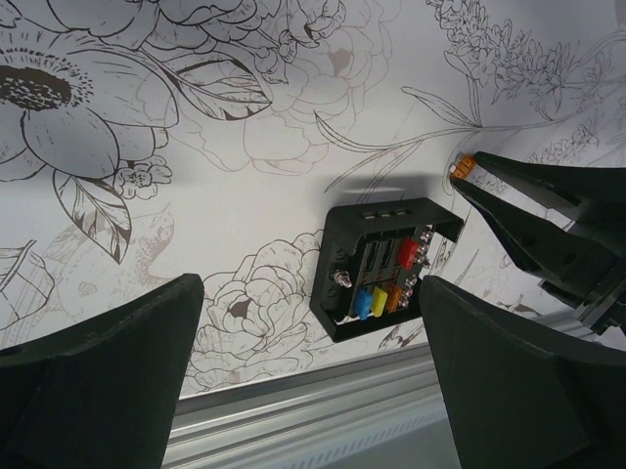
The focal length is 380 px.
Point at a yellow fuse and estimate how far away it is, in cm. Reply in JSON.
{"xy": [379, 295], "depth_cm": 25.3}
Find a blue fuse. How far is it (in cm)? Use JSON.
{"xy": [362, 307], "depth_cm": 24.9}
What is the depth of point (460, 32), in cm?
21.4
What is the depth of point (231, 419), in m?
0.29
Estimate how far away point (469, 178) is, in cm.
28.6
